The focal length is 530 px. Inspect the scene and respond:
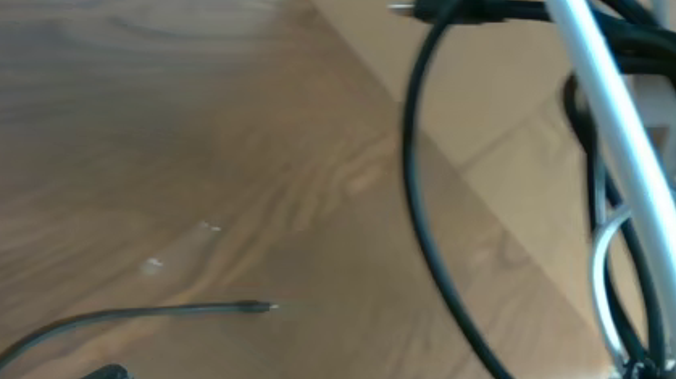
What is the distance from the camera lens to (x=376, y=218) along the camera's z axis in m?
0.62

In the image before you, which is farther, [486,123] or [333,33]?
[333,33]

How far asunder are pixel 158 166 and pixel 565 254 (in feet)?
2.03

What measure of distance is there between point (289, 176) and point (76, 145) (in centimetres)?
20.8

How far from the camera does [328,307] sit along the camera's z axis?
0.49m

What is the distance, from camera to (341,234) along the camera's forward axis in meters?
0.57

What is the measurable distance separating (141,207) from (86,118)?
0.09 m

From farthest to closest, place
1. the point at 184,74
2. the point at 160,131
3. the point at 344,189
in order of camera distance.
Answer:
the point at 344,189
the point at 184,74
the point at 160,131

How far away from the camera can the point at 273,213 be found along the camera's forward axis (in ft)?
1.72

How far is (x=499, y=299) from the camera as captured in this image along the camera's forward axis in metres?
0.69

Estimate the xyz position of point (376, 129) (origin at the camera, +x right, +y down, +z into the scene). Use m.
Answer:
(0.057, -0.085, 0.755)

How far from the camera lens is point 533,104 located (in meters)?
0.75

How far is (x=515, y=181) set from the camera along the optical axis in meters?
0.80

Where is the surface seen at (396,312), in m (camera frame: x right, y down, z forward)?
(0.062, 0.130, 0.547)

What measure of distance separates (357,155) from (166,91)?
0.25 meters

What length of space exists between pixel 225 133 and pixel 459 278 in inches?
13.20

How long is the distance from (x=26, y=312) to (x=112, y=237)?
0.08m

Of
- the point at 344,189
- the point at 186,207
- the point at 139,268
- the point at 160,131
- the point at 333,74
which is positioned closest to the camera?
the point at 139,268

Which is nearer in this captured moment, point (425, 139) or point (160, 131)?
point (160, 131)

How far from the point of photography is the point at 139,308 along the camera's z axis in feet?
1.26

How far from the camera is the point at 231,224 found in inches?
19.00

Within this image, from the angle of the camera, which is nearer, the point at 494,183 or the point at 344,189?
the point at 344,189

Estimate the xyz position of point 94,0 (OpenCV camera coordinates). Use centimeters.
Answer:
(-24.0, -18.7, 55.3)
